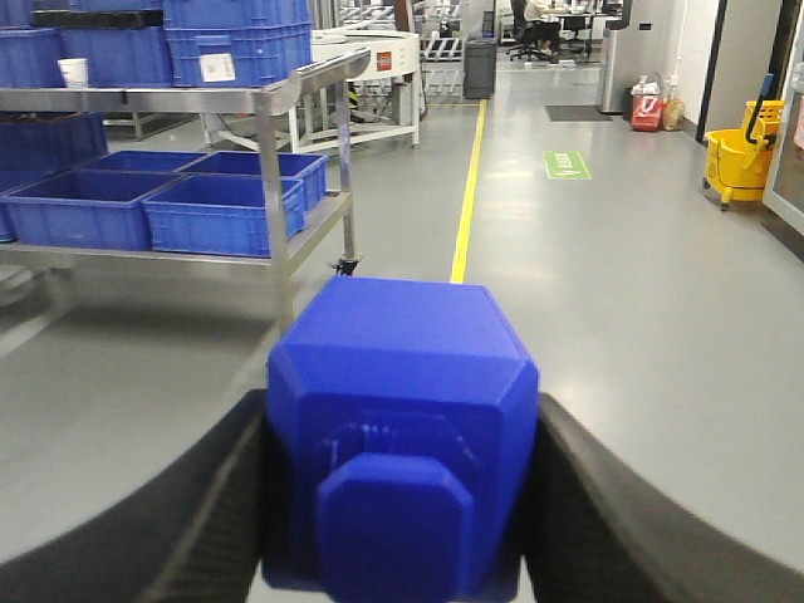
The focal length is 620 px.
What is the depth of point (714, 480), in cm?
154.4
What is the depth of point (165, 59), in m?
1.812
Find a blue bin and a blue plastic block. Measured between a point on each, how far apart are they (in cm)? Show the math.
Blue bin: at (403, 398), depth ~ 9.4 cm
Blue plastic block: at (32, 53), depth ~ 177.1 cm
Gap across the image ~ 124.9 cm
Depth gap = 177.1 - 9.4 = 167.7 cm
Straight-line distance = sqrt(gap across the image**2 + depth gap**2) = sqrt(124.9**2 + 167.7**2) = 209.1 cm
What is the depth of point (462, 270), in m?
2.678
